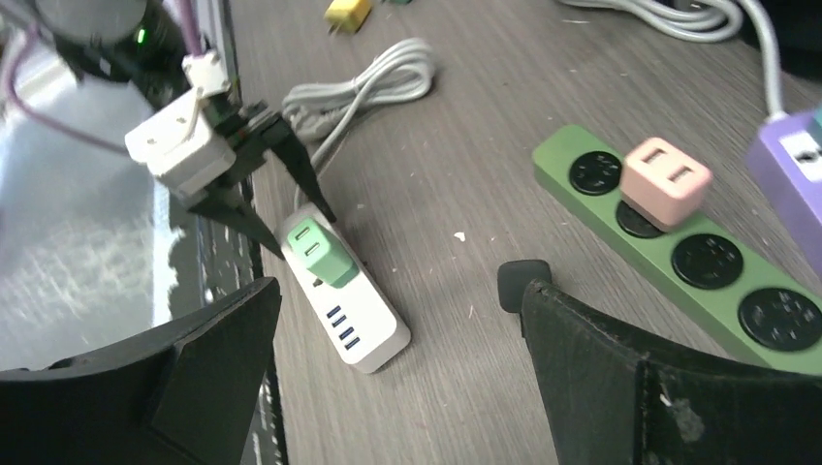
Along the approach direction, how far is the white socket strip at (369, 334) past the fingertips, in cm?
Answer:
About 5.8 cm.
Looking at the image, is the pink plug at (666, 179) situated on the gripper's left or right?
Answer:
Right.
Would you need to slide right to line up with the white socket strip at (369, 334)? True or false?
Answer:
False.
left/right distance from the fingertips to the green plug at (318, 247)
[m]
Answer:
0.059 m to the left.
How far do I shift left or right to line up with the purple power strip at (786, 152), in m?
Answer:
0.241 m to the right.
